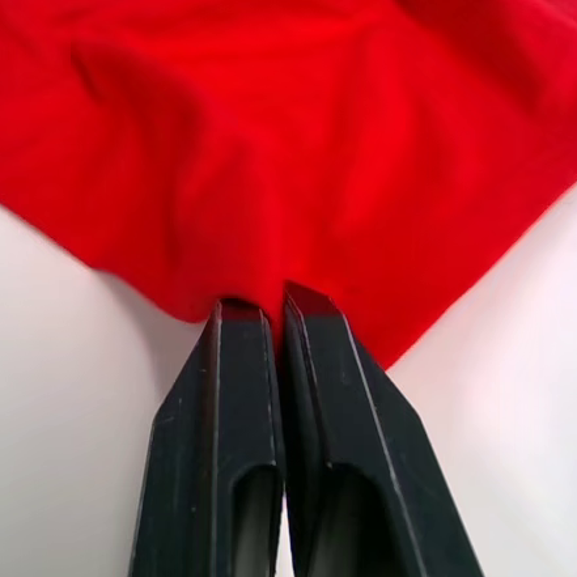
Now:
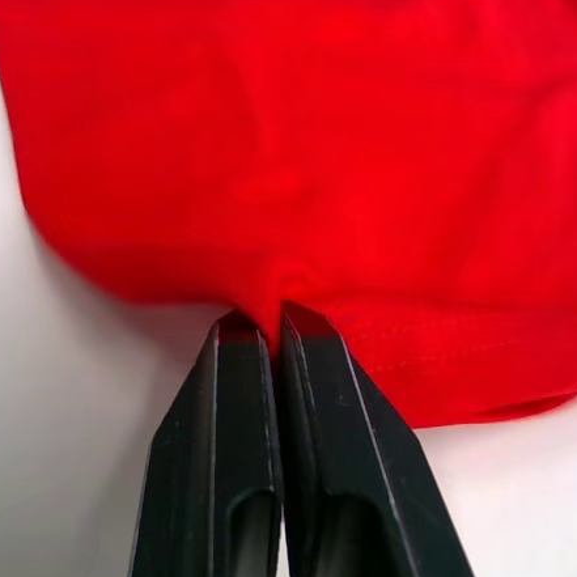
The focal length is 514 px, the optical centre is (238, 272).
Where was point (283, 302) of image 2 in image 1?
on the gripper
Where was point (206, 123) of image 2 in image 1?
out of view
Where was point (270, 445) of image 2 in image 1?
on the gripper
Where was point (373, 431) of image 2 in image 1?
on the gripper
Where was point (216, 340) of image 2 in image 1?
on the gripper
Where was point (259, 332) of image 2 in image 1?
on the gripper
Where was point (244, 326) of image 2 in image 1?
on the gripper
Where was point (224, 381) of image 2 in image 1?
on the gripper
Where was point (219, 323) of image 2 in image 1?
on the gripper
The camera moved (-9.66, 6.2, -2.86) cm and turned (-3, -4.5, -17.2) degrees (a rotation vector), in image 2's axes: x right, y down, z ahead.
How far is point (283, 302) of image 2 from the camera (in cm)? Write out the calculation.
Same point in image 1: it moves with the camera, so can't triangulate
Depth by eye ≈ 8.6 cm
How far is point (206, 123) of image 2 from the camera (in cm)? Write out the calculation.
Same point in image 1: out of view, so can't triangulate
Depth by eye ≈ 14.3 cm
